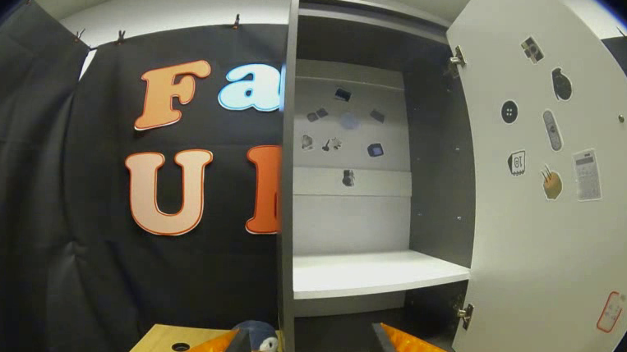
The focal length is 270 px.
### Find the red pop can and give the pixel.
The camera can't see the red pop can from here.

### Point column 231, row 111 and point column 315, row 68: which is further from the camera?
Point column 231, row 111 is further away.

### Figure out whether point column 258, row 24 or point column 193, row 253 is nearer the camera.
Point column 193, row 253, by the look of it.

